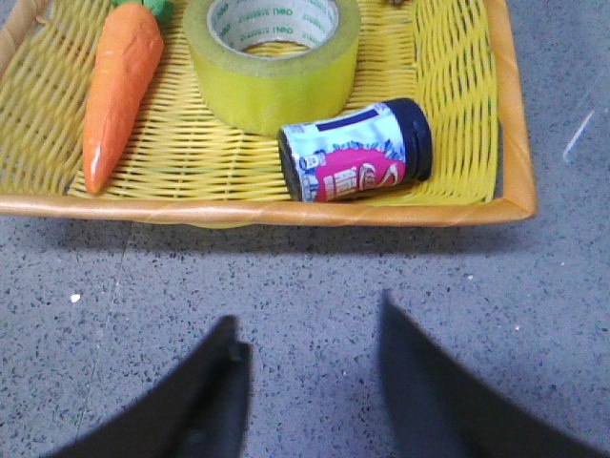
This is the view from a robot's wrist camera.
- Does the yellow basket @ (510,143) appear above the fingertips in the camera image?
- yes
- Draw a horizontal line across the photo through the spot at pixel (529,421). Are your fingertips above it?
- yes
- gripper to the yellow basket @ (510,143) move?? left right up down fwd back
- 9.9 cm to the right, then 2.3 cm up, then 13.5 cm forward
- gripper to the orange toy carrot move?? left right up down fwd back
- 11.8 cm to the left, then 4.1 cm up, then 20.5 cm forward
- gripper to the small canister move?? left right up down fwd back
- 2.3 cm to the right, then 1.7 cm up, then 14.6 cm forward
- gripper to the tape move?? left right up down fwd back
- 2.1 cm to the left, then 5.9 cm up, then 18.8 cm forward
